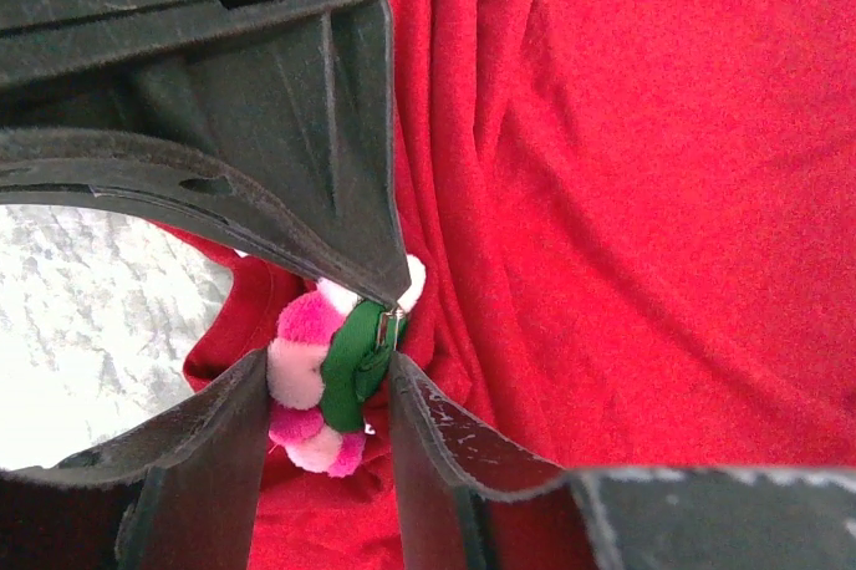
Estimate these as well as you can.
The distance separating the cloth near [637, 140] from the fingertips is 16.9 centimetres.
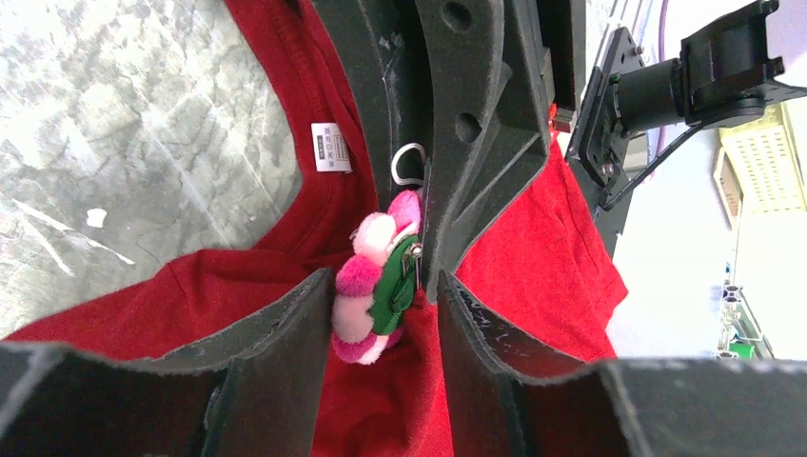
The distance separating the cloth near [550, 285] from the fingertips is 22.8 centimetres.
